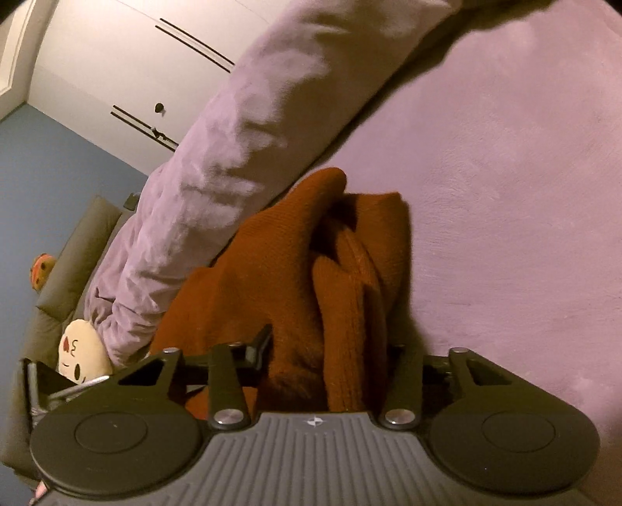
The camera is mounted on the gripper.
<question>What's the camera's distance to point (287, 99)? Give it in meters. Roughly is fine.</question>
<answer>0.25 meters</answer>
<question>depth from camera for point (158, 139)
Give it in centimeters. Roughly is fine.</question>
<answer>195 centimeters</answer>
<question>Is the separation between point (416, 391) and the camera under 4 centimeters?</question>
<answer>Nope</answer>
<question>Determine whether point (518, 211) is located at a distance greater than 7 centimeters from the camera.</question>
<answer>Yep</answer>
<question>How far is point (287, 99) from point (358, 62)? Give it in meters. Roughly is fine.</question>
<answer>0.08 meters</answer>
